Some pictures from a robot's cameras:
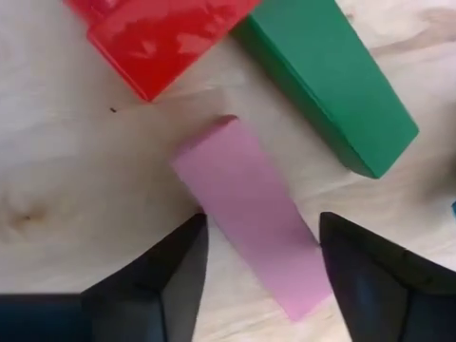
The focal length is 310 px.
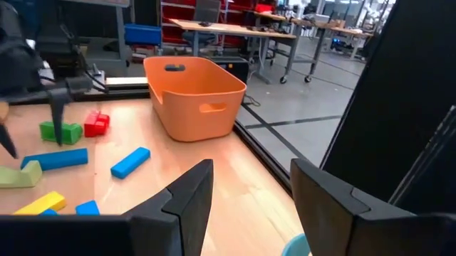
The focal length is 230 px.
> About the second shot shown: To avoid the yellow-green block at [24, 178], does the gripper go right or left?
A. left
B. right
B
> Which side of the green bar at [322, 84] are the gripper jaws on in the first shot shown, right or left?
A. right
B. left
B
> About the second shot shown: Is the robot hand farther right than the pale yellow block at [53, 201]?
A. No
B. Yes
B
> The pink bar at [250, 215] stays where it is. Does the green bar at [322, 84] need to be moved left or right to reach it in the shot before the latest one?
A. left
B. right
A
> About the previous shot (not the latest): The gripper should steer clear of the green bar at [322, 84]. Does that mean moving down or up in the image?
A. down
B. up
A
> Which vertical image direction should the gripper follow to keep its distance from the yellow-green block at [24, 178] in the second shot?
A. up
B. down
A
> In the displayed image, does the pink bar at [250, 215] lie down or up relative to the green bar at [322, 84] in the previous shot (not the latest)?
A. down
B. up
A
